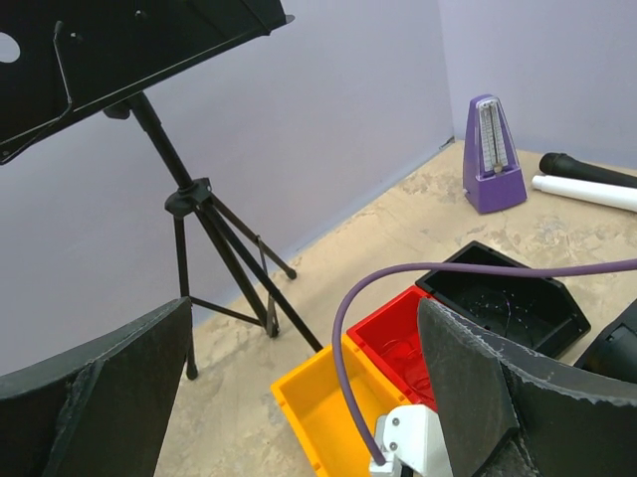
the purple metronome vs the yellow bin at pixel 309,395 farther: purple metronome
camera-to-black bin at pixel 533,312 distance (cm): 52
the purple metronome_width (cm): 9
